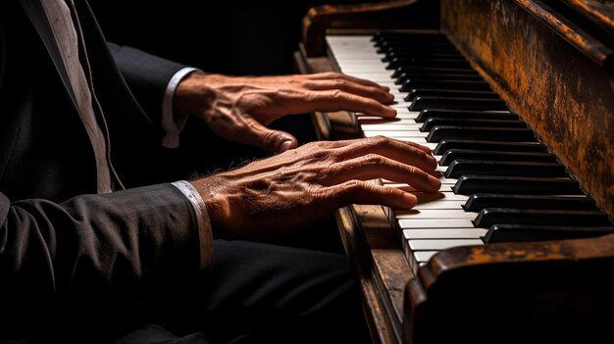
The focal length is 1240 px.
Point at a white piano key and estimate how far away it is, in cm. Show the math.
Position in the image: (434, 214)
Opposite edges: (394, 214), (477, 214)
Span in the image = 477 - 394 = 83 px
Real span ~ 5.7 cm
Distance = focal length * real span / span in the image = 1240 * 5.7 / 83 = 85.2 cm
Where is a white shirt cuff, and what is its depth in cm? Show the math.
Position in the image: (200, 221)
Opposite edges: (186, 181), (210, 262)
Span in the image = sqrt((210 - 186)**2 + (262 - 181)**2) = 84 px
Real span ~ 5.9 cm
Distance = focal length * real span / span in the image = 1240 * 5.9 / 84 = 87.1 cm
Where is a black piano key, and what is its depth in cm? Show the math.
Position in the image: (539, 218)
Opposite edges: (476, 217), (608, 220)
Span in the image = sqrt((608 - 476)**2 + (220 - 217)**2) = 132 px
Real span ~ 8.9 cm
Distance = focal length * real span / span in the image = 1240 * 8.9 / 132 = 83.6 cm
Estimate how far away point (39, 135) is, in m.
0.954
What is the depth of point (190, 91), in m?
1.172
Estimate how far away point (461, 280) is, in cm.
71.2
